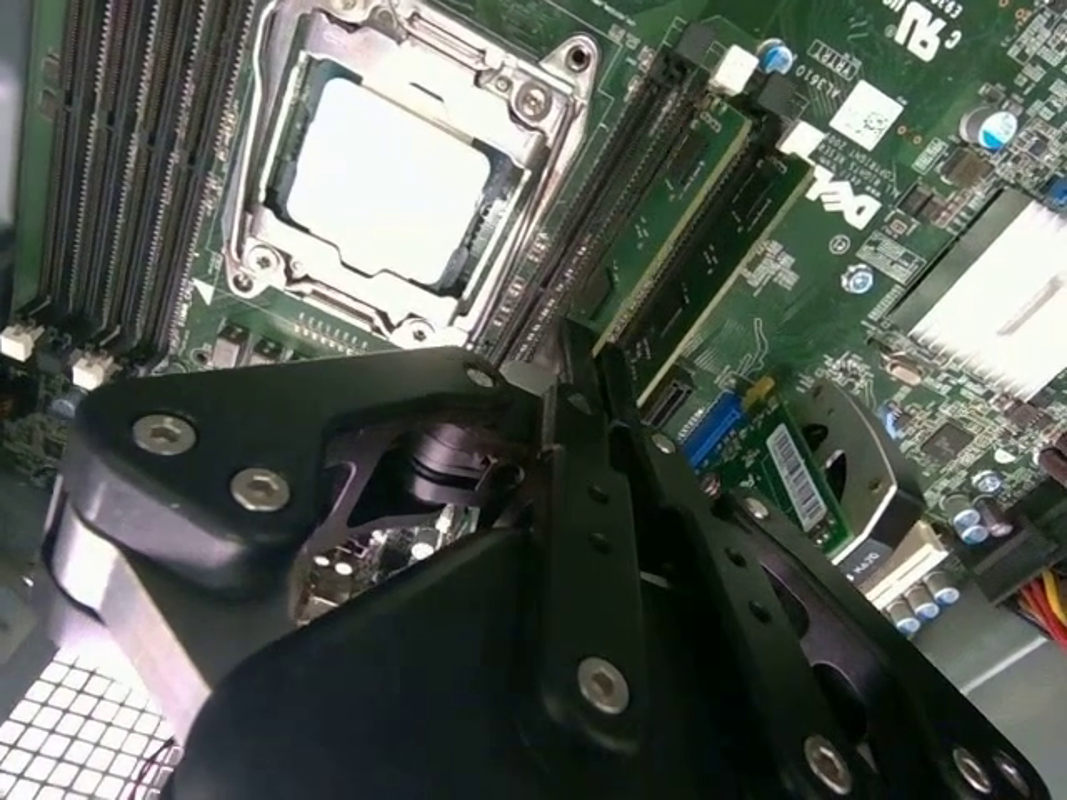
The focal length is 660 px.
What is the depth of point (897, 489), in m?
0.13
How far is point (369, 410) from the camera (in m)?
0.09
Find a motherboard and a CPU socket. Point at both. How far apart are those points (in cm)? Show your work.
Motherboard: pixel (230, 190), depth ~ 17.3 cm
CPU socket: pixel (405, 150), depth ~ 15.9 cm
Offset in the image plane ~ 4.9 cm
Depth offset = 17.3 - 15.9 = 1.4 cm
Total distance = sqrt(offset in the image plane**2 + depth offset**2) = sqrt(4.9**2 + 1.4**2) = 5.1 cm
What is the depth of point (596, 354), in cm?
15.1
